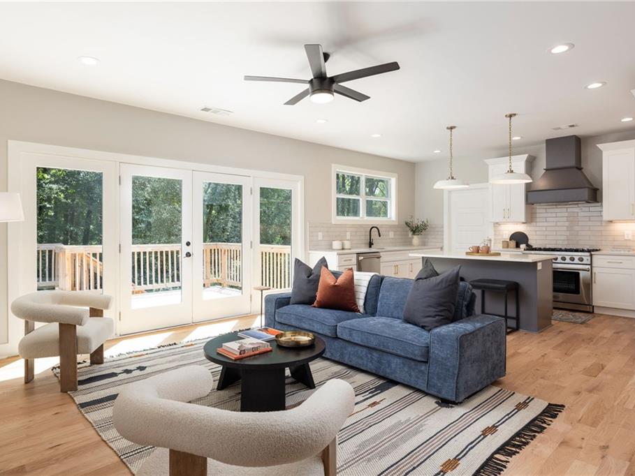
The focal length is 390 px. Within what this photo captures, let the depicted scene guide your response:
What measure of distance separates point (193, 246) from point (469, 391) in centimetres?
361

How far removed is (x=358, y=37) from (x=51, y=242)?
3594 millimetres

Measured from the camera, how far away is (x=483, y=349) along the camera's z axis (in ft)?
9.55

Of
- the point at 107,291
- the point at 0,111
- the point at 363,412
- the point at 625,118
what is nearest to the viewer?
the point at 363,412

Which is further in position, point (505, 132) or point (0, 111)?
point (505, 132)

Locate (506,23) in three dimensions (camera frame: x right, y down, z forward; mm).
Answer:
(1341, -1531, 2833)

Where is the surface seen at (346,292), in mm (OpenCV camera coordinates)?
(281, 532, 3792)

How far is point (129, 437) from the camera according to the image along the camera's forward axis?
1.05 meters

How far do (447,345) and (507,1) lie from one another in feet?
7.54

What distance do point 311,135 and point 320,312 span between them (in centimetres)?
325

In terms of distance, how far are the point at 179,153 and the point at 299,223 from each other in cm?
217

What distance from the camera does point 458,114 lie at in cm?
504

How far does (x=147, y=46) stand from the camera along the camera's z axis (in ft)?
9.94

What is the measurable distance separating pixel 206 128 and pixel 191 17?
2592 mm

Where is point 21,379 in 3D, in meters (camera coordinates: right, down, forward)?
(-2.46, 1.17, 3.13)

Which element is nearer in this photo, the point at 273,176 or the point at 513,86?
the point at 513,86

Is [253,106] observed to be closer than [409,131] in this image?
Yes

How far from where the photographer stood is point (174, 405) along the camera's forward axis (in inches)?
41.6

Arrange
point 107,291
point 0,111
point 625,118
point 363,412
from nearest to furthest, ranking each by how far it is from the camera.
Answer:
1. point 363,412
2. point 0,111
3. point 107,291
4. point 625,118

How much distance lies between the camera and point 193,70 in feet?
11.5

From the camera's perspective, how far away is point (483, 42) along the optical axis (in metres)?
3.11

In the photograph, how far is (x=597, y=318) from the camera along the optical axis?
5575 millimetres

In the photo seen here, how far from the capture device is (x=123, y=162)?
14.5 feet
